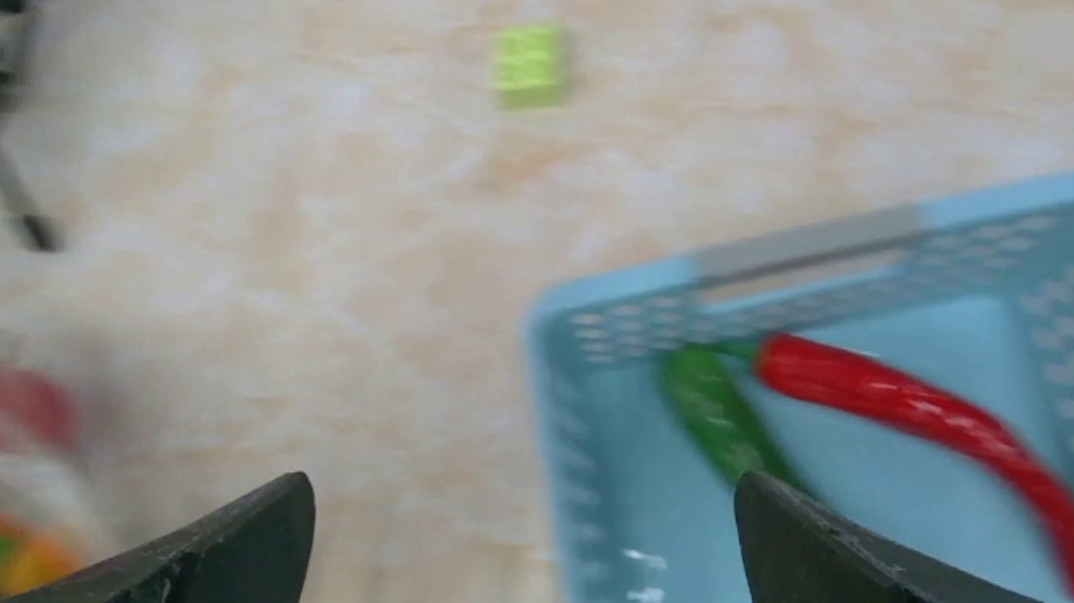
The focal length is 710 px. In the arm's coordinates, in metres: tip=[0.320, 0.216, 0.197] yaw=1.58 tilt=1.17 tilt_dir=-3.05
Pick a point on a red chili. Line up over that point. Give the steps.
Red chili: pixel (814, 371)
Going straight down, the gripper lands at: (584, 532)
Error right in the image ≈ 0.092 m
Error up in the image ≈ 0.066 m
Image right, in the arm's axes = (cos(yaw), sin(yaw)) = (cos(1.58), sin(1.58)) = (-0.009, 1.000)
Image up, in the arm's axes = (-sin(yaw), cos(yaw)) = (-1.000, -0.009)
Move = error right × image right + error up × image up = 0.092 × (-0.009, 1.000) + 0.066 × (-1.000, -0.009) = (-0.067, 0.091) m
Goal = tip + move = (0.320, 0.216) + (-0.067, 0.091) = (0.253, 0.307) m
Distance to move = √((-0.067)² + 0.091²) = 0.113 m
Already lined up (within 0.02 m)? 0.113 ≥ 0.02, so no
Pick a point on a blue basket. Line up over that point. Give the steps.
Blue basket: pixel (997, 286)
Going straight down, the gripper lands at: (584, 532)
Error right in the image ≈ 0.174 m
Error up in the image ≈ 0.103 m
Image right, in the arm's axes = (cos(yaw), sin(yaw)) = (cos(1.58), sin(1.58)) = (-0.009, 1.000)
Image up, in the arm's axes = (-sin(yaw), cos(yaw)) = (-1.000, -0.009)
Move = error right × image right + error up × image up = 0.174 × (-0.009, 1.000) + 0.103 × (-1.000, -0.009) = (-0.105, 0.173) m
Goal = tip + move = (0.320, 0.216) + (-0.105, 0.173) = (0.215, 0.389) m
Distance to move = √((-0.105)² + 0.173²) = 0.202 m
Already lined up (within 0.02 m)? 0.202 ≥ 0.02, so no
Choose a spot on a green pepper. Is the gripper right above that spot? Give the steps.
Green pepper: pixel (713, 409)
Going straight down, the gripper lands at: (584, 532)
Error right in the image ≈ 0.050 m
Error up in the image ≈ 0.053 m
Image right, in the arm's axes = (cos(yaw), sin(yaw)) = (cos(1.58), sin(1.58)) = (-0.009, 1.000)
Image up, in the arm's axes = (-sin(yaw), cos(yaw)) = (-1.000, -0.009)
Move = error right × image right + error up × image up = 0.050 × (-0.009, 1.000) + 0.053 × (-1.000, -0.009) = (-0.053, 0.050) m
Goal = tip + move = (0.320, 0.216) + (-0.053, 0.050) = (0.267, 0.266) m
Distance to move = √((-0.053)² + 0.050²) = 0.073 m
Lined up (within 0.02 m)? 0.073 ≥ 0.02, so no
